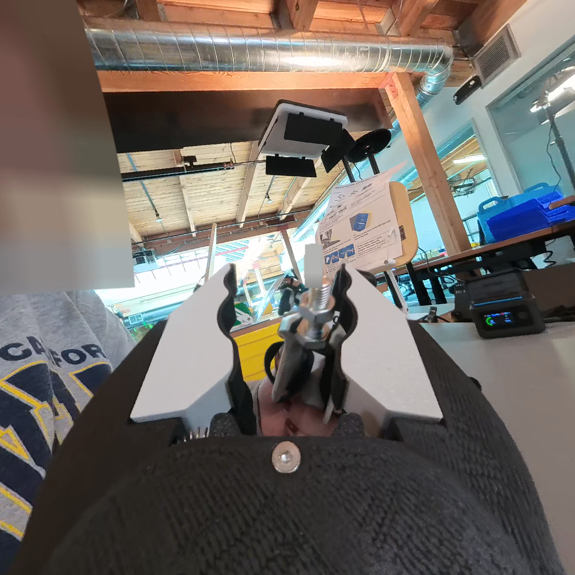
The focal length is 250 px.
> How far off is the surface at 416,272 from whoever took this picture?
83.2in
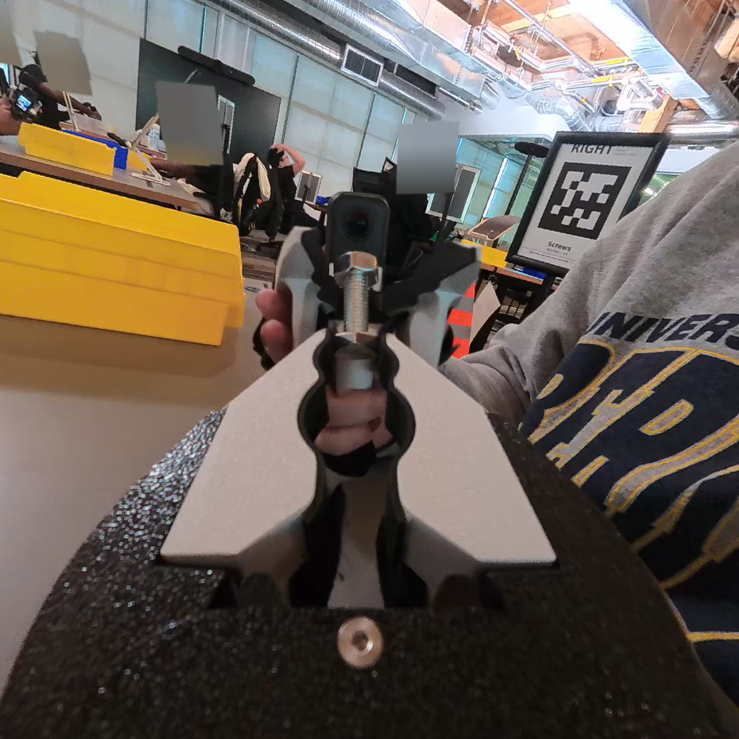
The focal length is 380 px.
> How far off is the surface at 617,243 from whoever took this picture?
13.2in
